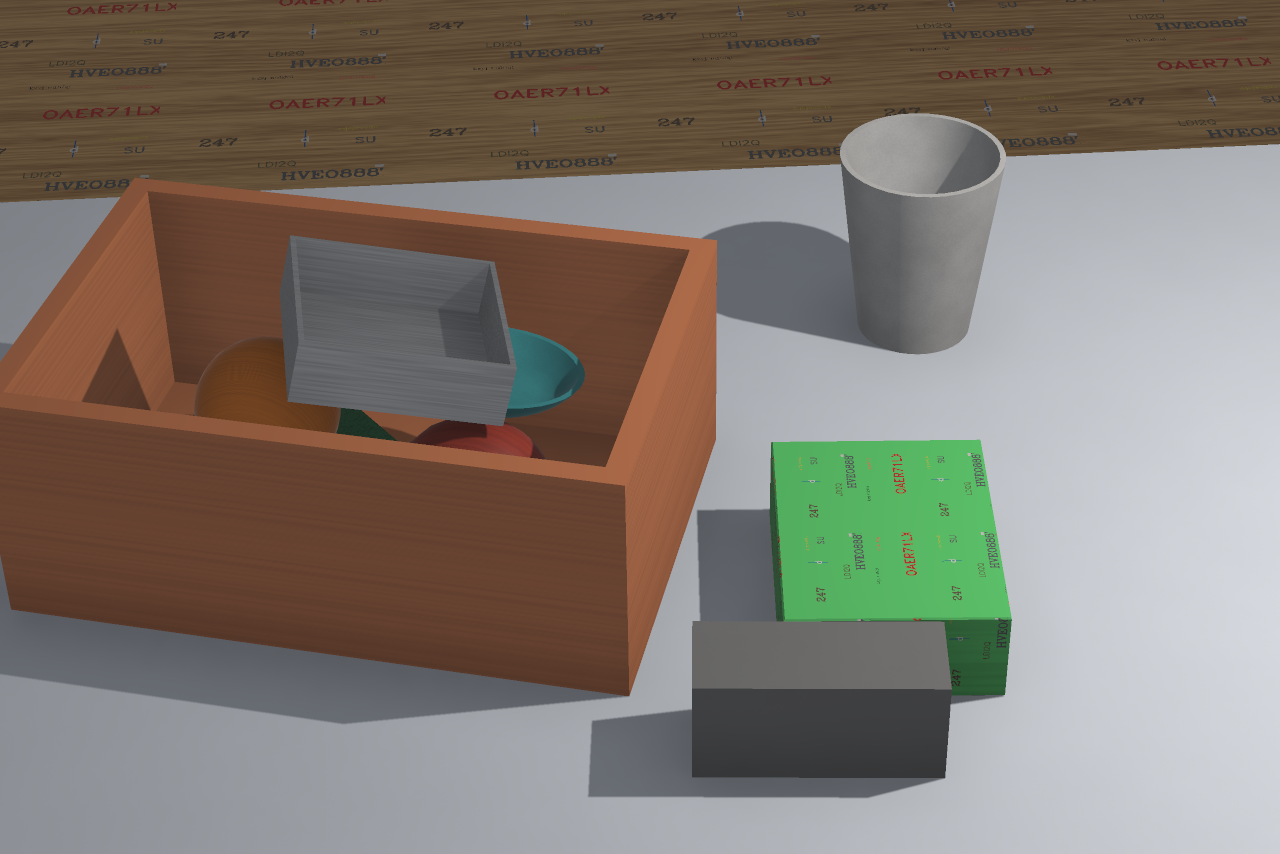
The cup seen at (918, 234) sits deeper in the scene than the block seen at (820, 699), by 232 mm.
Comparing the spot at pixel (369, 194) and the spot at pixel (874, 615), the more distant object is the spot at pixel (369, 194).
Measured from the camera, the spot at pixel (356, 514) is 1173 mm away.
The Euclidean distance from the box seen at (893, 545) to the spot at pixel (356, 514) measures 245 mm.
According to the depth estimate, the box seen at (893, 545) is 1212 mm from the camera.
